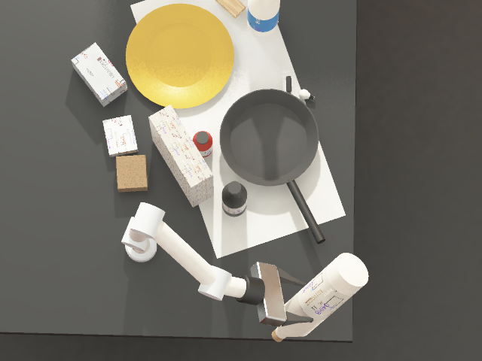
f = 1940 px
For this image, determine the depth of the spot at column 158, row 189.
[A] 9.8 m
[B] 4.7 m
[B]
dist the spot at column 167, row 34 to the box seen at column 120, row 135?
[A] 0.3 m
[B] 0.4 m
[A]
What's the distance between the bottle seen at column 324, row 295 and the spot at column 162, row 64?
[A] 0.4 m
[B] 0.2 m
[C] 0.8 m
[C]
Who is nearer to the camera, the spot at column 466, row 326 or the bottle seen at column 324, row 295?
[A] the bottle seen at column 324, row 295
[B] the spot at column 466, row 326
[A]
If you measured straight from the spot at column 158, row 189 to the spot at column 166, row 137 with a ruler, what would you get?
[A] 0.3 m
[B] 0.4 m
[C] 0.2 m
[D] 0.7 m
[A]
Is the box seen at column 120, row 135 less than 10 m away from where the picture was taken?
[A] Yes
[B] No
[A]
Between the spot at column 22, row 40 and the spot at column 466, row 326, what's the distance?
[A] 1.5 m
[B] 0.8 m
[A]
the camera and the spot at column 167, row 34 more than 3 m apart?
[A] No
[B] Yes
[B]
